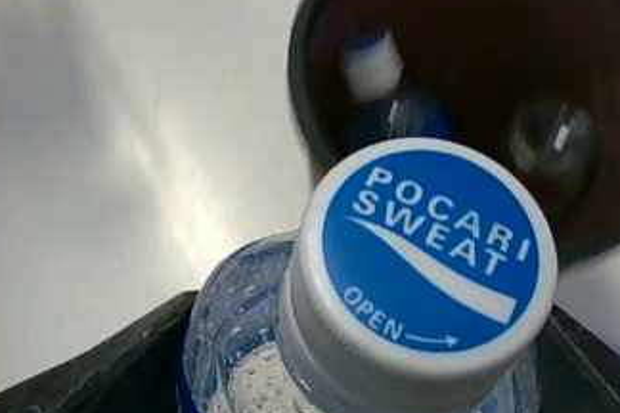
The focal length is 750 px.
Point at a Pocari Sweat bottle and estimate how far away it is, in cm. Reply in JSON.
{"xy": [360, 402], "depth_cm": 9.1}
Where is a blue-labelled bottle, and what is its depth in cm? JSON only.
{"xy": [395, 108], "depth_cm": 43.0}
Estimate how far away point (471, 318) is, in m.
0.085
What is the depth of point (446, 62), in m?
0.464
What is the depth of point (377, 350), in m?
0.082
